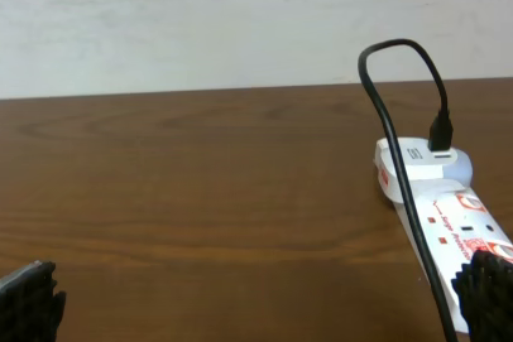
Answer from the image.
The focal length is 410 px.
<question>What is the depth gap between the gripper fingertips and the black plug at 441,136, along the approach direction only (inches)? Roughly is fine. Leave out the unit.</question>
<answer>9</answer>
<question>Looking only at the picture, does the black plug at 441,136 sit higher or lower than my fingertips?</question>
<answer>higher</answer>
